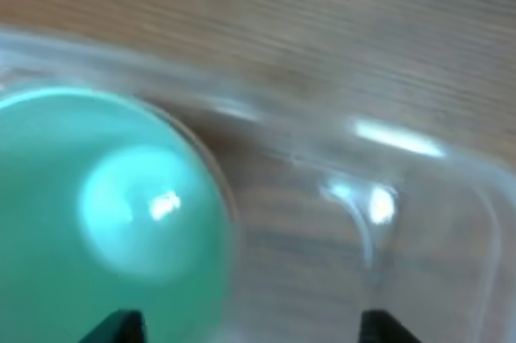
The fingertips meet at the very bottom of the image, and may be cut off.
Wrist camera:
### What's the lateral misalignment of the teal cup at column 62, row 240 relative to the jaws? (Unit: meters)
Should be 0.052 m to the left.

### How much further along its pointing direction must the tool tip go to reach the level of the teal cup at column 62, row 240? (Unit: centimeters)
Still 5.5 cm.

